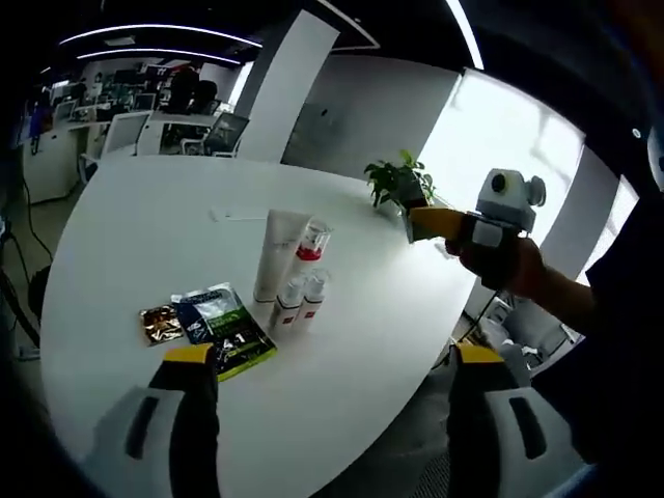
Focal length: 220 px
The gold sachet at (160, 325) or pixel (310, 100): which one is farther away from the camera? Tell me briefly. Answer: Pixel (310, 100).
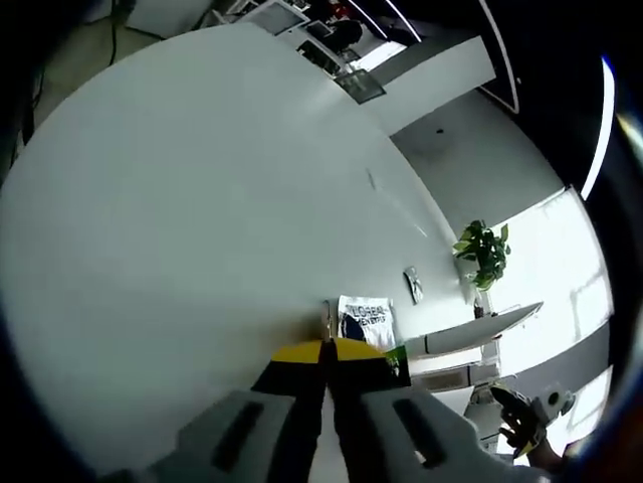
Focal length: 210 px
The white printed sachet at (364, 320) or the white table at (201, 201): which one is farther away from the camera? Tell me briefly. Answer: The white printed sachet.
